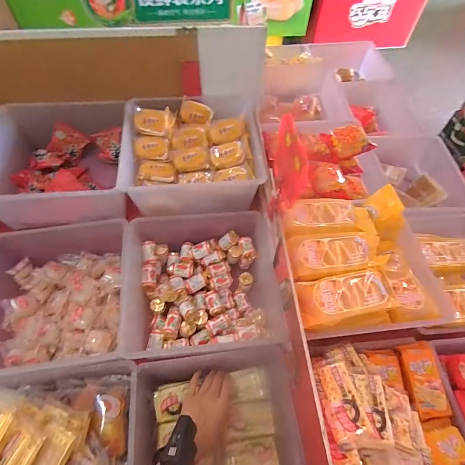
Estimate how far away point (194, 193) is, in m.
0.64
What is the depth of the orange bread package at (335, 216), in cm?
64.2
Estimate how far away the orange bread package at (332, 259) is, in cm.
59.2
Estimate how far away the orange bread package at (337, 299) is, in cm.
53.8
